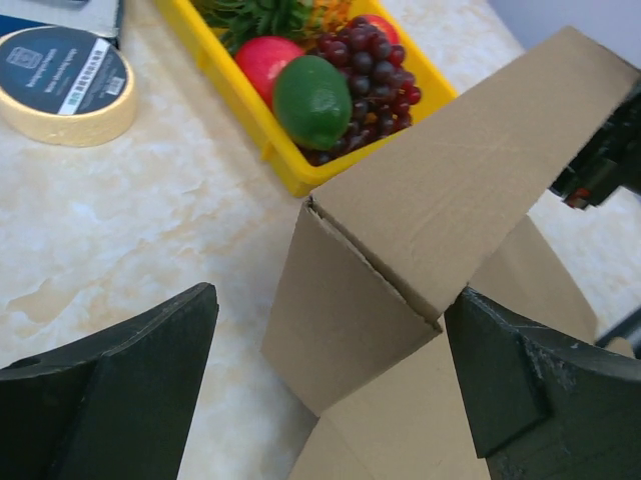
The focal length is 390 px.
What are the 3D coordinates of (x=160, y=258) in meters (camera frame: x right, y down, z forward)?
(-0.136, 0.015, 0.321)

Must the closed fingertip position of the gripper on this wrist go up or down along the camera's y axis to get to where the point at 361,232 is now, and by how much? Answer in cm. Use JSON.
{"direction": "up", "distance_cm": 2.2}

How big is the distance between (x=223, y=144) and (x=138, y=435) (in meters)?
0.337

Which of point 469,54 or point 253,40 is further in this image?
point 469,54

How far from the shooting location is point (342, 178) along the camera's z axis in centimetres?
14.4

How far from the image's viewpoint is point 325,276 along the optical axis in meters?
0.152

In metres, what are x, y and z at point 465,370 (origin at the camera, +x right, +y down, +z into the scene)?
(0.044, 0.041, 0.124)

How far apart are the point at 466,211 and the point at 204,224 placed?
25.7cm

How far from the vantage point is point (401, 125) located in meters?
0.434

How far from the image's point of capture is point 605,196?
0.929 feet

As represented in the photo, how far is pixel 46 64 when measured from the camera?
0.316m

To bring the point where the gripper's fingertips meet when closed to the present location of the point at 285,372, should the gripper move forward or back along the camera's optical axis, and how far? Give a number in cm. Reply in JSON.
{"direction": "forward", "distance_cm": 11.5}

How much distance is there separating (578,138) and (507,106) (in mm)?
37

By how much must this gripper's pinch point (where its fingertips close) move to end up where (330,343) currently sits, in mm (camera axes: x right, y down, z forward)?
(1, 30, 37)

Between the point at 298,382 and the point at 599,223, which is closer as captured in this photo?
the point at 298,382

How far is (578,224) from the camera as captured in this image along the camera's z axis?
53.6cm

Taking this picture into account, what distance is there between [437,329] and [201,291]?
0.079 meters

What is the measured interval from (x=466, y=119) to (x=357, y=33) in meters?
0.226

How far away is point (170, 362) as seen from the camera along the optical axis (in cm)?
10.7

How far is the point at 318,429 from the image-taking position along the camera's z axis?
11.74 inches

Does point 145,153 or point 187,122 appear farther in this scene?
point 187,122

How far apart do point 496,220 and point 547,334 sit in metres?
0.062

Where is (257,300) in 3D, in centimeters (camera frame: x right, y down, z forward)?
(-5.8, 5.1, 33.5)

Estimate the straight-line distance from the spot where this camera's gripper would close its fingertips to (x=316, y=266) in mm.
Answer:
10

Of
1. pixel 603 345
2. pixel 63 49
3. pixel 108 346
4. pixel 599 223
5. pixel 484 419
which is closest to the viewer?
pixel 108 346

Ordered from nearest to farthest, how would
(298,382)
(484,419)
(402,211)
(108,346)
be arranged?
(108,346)
(484,419)
(402,211)
(298,382)

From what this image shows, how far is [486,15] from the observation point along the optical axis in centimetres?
71.0
